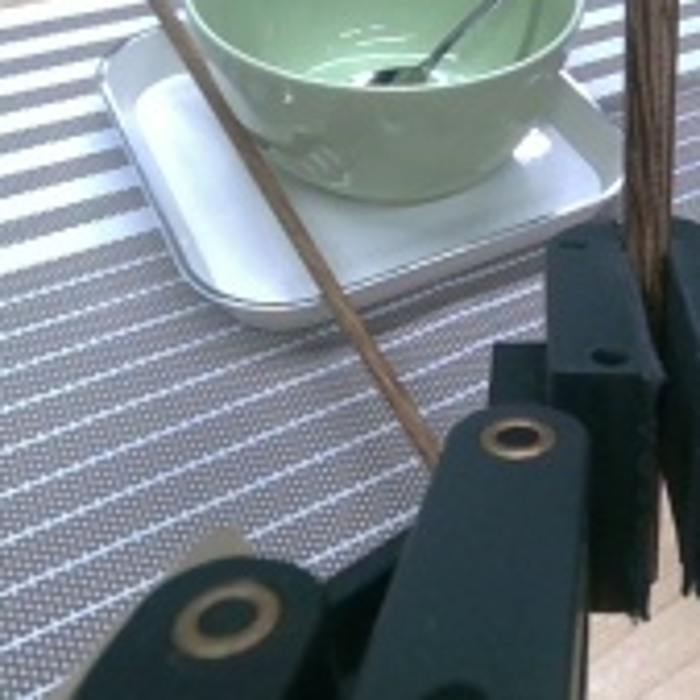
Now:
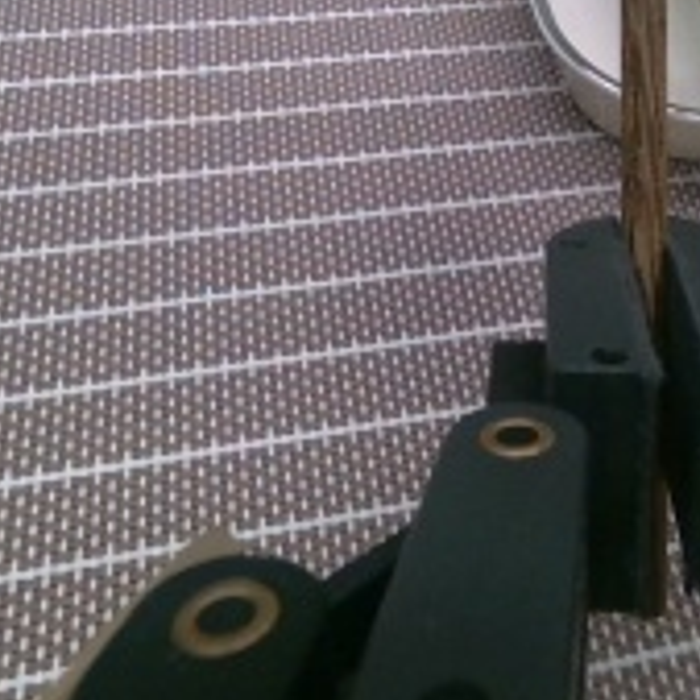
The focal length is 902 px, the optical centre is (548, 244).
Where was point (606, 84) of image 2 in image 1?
[227, 300]
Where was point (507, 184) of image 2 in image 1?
[185, 372]
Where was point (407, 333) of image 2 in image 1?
[129, 486]
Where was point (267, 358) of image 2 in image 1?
[38, 527]
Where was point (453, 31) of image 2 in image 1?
[132, 280]
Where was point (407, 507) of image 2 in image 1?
[145, 587]
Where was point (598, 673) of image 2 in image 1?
hidden
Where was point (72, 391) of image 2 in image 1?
out of view
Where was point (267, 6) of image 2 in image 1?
out of view
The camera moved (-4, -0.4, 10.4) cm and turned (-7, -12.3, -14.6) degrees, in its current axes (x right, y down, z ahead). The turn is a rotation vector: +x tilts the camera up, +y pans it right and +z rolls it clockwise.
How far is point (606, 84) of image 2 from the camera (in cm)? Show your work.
In image 1: (227, 300)
Lens distortion: small
Corrected for the turn = (227, 300) rotated by (7, 12.3, 14.6) degrees = (440, 135)
Shift in x = 440 - 606 = -166 px
Pixels from centre = 440 - 548 = -108 px
Depth = (focal length · move right - pixels from centre · move ahead) / shift = (902 · (-4) - (-108) · 10.4) / (-166) = (-3608 - (-1123.2)) / (-166) = -2484.8 / (-166) = 15.0 cm
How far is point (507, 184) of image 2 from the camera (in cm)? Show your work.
In image 1: (185, 372)
Lens distortion: small
Corrected for the turn = (185, 372) rotated by (7, 12.3, 14.6) degrees = (389, 192)
Shift in x = 389 - 507 = -118 px
Pixels from centre = 389 - 548 = -159 px
Depth = (focal length · move right - pixels from centre · move ahead) / shift = (902 · (-4) - (-159) · 10.4) / (-118) = (-3608 - (-1653.6)) / (-118) = -1954.4 / (-118) = 16.6 cm
